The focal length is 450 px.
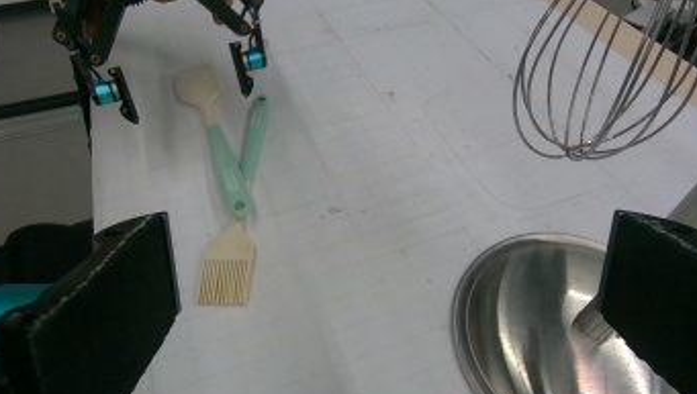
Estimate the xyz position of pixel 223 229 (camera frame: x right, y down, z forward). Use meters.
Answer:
(-0.087, 0.023, 0.306)

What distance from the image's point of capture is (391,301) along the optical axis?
27.2 cm

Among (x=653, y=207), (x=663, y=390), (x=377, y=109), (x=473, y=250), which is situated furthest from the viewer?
(x=377, y=109)

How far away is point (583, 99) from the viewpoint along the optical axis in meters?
0.407

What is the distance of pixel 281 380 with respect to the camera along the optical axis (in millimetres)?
240

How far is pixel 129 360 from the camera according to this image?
0.075 m

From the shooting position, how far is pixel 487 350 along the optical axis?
0.815 ft

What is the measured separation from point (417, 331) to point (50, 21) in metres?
2.055

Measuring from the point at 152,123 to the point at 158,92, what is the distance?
0.043 m

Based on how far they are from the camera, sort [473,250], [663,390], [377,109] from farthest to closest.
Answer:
[377,109]
[473,250]
[663,390]

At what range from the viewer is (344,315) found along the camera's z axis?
10.45 inches

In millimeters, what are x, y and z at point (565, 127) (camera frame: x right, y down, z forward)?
(183, -59, 380)

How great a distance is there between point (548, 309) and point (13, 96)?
170.7 centimetres

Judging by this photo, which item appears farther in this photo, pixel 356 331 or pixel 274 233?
pixel 274 233

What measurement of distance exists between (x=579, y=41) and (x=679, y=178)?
0.647ft

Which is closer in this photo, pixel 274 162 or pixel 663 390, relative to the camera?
pixel 663 390

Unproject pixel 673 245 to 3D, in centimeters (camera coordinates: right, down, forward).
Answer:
(5.5, 0.8, 7.5)

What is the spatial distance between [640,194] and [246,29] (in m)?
0.314

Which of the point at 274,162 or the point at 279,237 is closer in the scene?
the point at 279,237

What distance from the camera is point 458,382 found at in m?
0.240

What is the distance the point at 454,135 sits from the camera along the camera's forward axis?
37.3cm

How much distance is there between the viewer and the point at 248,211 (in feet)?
1.018

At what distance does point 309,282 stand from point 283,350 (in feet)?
0.150
